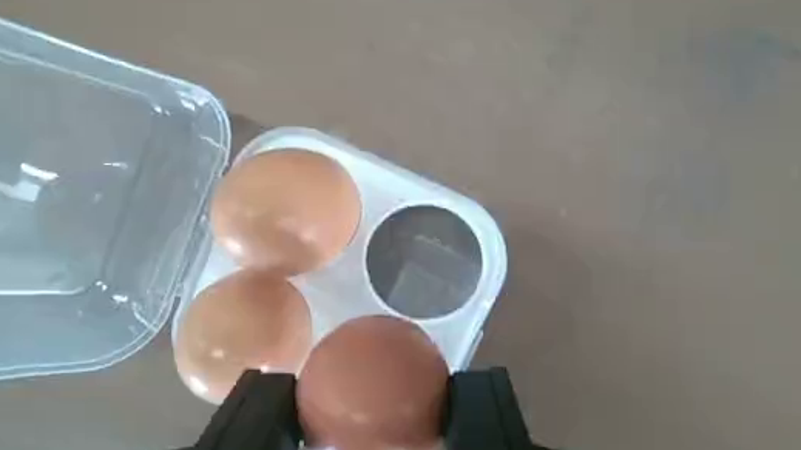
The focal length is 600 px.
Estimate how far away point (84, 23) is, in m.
0.24
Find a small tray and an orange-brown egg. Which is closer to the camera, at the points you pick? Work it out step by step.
Small tray: at (425, 261), depth ≈ 23.8 cm
Orange-brown egg: at (246, 322), depth ≈ 19.6 cm
Depths: 19.6 < 23.8
Closer to the camera: orange-brown egg
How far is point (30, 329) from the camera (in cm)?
19.0
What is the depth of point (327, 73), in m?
0.24
